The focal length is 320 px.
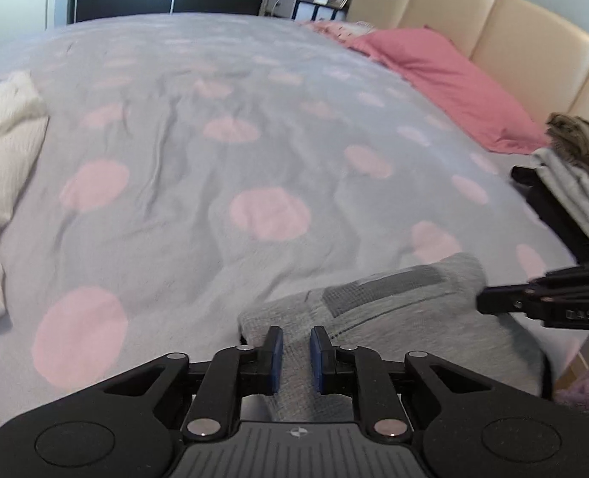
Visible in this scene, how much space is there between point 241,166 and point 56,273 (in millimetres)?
207

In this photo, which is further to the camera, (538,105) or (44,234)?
(538,105)

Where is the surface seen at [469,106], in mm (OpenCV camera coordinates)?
(483, -380, 740)

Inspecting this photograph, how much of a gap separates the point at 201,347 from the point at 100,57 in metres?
0.72

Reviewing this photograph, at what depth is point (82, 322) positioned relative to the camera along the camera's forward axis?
17.2cm

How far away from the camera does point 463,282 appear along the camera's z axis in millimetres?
213

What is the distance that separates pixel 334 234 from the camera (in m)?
0.28

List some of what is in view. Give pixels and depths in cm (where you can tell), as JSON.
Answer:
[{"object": "grey bedspread", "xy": [211, 166], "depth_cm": 31.2}, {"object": "headboard", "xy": [531, 30]}, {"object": "grey garment", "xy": [403, 315], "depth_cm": 18.0}, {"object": "pink pillow", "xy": [446, 86], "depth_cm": 80.4}]

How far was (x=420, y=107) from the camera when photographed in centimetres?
69.6

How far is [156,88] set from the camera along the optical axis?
1.426ft

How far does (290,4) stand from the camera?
1527 mm

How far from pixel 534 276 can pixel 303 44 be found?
3.104ft

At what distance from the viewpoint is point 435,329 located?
0.608 ft

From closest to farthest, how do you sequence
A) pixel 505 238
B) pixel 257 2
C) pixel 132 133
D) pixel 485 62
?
pixel 132 133 < pixel 505 238 < pixel 485 62 < pixel 257 2

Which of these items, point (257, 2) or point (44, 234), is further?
point (257, 2)

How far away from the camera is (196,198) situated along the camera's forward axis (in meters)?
0.27

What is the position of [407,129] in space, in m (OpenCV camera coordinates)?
(0.207, -0.205, 0.541)

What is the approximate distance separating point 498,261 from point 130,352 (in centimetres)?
38.8
